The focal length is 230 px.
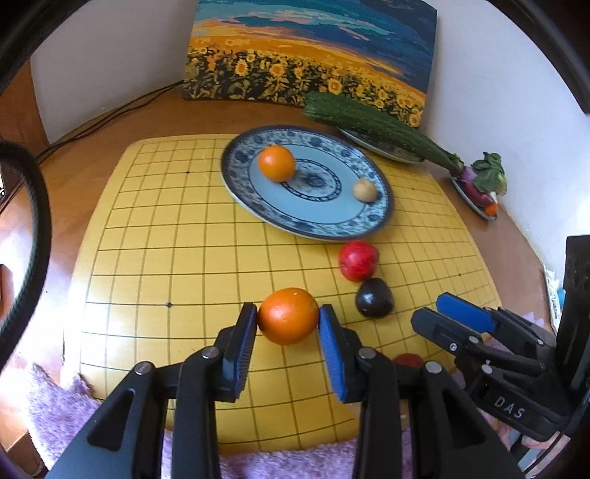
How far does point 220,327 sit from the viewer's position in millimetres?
131

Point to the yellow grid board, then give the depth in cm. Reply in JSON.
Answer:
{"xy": [184, 258], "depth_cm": 15.1}

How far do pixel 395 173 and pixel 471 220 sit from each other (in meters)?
0.167

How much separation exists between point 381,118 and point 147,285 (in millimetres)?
341

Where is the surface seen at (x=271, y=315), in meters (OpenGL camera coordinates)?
(-0.007, -0.032, -0.109)

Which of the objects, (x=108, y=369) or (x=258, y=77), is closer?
(x=108, y=369)

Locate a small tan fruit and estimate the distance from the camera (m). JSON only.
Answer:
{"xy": [364, 189], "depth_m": 0.201}

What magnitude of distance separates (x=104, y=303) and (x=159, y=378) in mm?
96

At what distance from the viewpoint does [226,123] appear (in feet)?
0.911

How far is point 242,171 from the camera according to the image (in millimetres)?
200

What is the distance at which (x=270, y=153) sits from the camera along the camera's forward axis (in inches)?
7.25

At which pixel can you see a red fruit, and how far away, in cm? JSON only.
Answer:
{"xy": [358, 259], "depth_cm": 14.7}

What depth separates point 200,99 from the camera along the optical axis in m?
0.316

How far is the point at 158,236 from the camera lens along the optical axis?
0.156m

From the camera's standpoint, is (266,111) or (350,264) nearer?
(350,264)

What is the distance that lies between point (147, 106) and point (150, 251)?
1.112ft

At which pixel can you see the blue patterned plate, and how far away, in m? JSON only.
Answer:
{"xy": [332, 224], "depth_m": 0.187}

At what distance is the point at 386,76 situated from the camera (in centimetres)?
31.5

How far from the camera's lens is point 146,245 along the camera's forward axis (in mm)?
149

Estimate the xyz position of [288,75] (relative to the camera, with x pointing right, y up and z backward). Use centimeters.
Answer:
(0.7, 31.2, -31.1)

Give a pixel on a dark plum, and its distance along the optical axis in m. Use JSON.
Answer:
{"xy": [374, 298], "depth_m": 0.139}

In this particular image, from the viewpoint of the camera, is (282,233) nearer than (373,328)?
No
